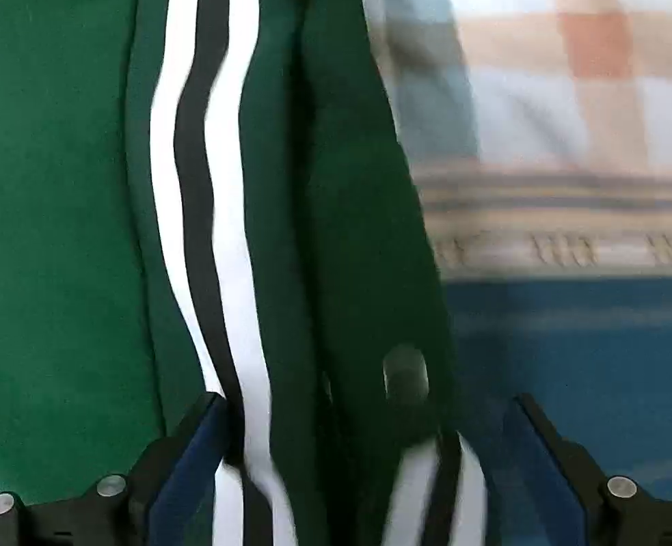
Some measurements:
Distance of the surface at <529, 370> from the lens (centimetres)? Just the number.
14.5
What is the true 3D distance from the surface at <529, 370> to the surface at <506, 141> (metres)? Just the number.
0.088
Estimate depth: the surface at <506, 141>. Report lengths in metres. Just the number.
0.145
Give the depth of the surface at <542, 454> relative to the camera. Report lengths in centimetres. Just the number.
8.2
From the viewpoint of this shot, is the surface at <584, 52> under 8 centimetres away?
no
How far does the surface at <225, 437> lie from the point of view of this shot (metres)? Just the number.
0.113
